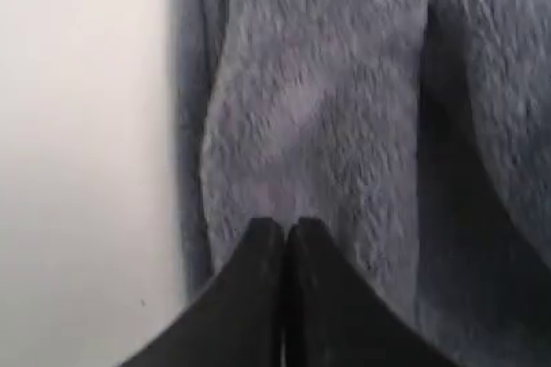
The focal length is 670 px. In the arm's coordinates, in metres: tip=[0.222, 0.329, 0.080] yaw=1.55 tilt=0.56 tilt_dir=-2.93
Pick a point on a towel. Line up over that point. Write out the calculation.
Towel: at (444, 50)
Going straight down, the gripper lands at: (316, 275)
Error right in the picture ≈ 0.038 m
Error up in the picture ≈ 0.064 m
Picture right, in the arm's axes = (cos(yaw), sin(yaw)) = (cos(1.55), sin(1.55)) = (0.021, 1.000)
Picture up, in the arm's axes = (-sin(yaw), cos(yaw)) = (-1.000, 0.021)
Move = error right · picture right + error up · picture up = 0.038 · (0.021, 1.000) + 0.064 · (-1.000, 0.021) = (-0.063, 0.039) m
New position = tip + move = (0.222, 0.329) + (-0.063, 0.039) = (0.159, 0.368) m
Length of the move = √((-0.063)² + 0.039²) = 0.074 m
Lined up before the move (within 0.02 m)? 0.074 ≥ 0.02, so no
